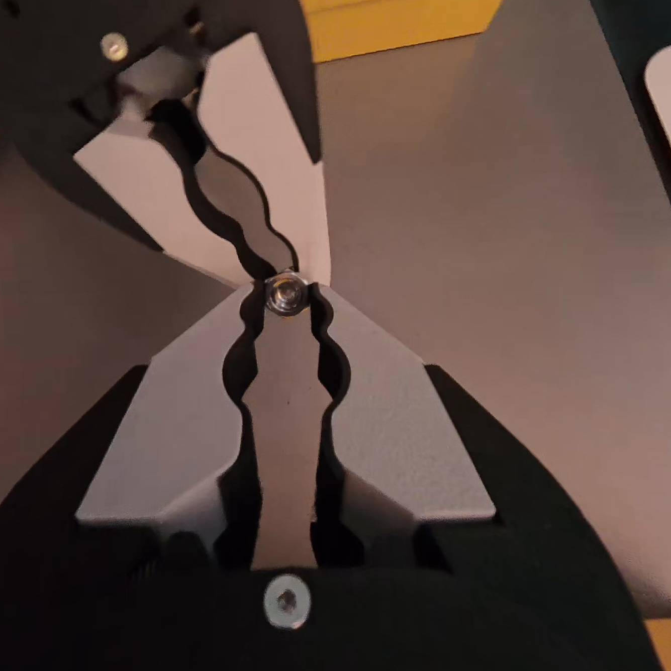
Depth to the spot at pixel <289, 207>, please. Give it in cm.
I'd estimate 13.6 centimetres.
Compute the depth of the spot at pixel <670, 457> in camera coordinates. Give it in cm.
28.6 centimetres, roughly.
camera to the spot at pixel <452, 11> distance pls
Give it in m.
Depth: 0.299 metres.
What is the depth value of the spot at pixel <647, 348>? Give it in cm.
Roughly 29.6 centimetres.
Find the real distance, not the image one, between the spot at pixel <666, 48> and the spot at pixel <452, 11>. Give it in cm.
Straight line: 17.3 centimetres.
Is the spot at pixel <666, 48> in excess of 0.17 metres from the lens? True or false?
true
